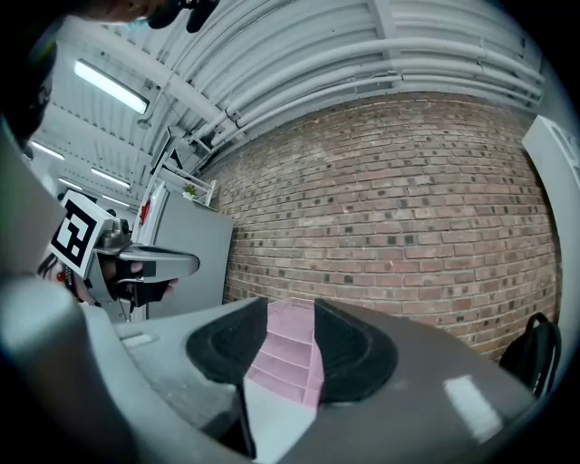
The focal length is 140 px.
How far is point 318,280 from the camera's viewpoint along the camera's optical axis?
660 millimetres

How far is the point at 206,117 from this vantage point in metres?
1.22

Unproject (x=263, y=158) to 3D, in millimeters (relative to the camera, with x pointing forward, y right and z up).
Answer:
(1176, -234, 696)

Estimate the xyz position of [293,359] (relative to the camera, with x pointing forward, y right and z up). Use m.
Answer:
(0.340, 0.015, -0.401)

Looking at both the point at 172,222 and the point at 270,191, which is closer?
the point at 172,222

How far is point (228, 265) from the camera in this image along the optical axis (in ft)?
3.39

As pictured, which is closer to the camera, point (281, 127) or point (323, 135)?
point (323, 135)

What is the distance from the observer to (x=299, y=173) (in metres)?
0.90

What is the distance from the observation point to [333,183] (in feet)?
2.46

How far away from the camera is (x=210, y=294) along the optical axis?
0.81m

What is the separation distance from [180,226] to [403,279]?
1.15 m

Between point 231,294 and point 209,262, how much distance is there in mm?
308

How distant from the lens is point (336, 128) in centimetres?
84.5

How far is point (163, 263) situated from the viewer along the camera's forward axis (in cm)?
12.7

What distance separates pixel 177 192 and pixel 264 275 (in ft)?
2.36

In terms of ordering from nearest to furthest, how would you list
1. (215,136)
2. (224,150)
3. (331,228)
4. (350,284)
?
(350,284) → (331,228) → (215,136) → (224,150)

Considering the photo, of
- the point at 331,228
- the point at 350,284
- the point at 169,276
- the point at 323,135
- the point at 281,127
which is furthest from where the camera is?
the point at 281,127

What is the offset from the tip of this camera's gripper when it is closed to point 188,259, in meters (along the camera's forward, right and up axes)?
(0.052, -0.128, 0.016)

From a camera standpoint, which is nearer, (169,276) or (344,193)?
(169,276)

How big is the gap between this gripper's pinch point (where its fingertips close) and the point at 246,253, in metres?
0.91

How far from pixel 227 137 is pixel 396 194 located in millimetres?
1720

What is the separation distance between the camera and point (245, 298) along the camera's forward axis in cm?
86.5

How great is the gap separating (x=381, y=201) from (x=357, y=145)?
1.389 feet

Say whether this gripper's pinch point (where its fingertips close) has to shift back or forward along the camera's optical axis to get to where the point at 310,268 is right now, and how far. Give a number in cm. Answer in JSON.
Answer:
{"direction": "forward", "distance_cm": 59.2}

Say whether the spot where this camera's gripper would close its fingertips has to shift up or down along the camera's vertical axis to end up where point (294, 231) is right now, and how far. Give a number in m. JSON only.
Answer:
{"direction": "up", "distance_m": 0.058}

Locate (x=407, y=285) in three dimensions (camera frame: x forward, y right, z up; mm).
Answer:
(453, 507, -224)

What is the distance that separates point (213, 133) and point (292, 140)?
44.55 inches
